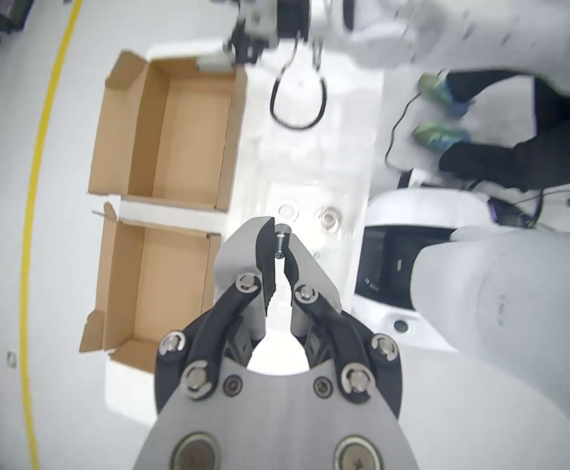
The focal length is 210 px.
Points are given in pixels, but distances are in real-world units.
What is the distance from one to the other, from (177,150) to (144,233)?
0.220m

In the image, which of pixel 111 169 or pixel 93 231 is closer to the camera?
pixel 111 169

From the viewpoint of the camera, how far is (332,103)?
1.490 ft

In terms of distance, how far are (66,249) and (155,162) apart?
1387 millimetres

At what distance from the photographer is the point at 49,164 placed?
132.5cm

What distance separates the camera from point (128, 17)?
1278 millimetres

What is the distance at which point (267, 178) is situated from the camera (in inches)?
18.70

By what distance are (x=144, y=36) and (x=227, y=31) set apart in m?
0.572

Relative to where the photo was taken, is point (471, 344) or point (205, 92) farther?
point (205, 92)

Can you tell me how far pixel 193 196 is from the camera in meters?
0.499

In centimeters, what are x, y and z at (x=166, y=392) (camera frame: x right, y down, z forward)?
(-3.3, 4.6, 6.1)

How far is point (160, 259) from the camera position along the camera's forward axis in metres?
0.514

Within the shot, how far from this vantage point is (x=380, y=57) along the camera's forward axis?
0.810ft

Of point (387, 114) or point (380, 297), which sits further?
point (387, 114)

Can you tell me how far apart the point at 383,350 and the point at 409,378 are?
4.522 ft

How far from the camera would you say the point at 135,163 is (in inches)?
18.20

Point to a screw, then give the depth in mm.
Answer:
(280,241), 132 mm

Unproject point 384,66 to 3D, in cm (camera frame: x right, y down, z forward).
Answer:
(13.7, -21.9, 25.9)
